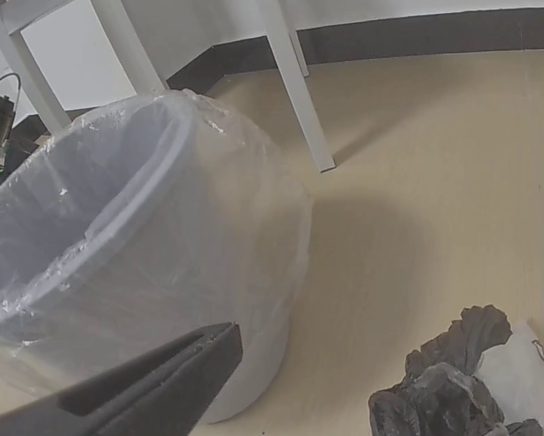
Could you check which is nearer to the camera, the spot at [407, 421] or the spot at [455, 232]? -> the spot at [407, 421]
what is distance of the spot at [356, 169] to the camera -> about 51.1 centimeters
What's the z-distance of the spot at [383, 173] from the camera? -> about 48.4 centimeters
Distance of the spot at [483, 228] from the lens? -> about 35.6 centimeters
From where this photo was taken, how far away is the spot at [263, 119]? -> about 73.0 centimeters
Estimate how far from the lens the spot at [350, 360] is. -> about 33.5 centimeters
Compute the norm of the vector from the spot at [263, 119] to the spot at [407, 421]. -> about 65.8 centimeters
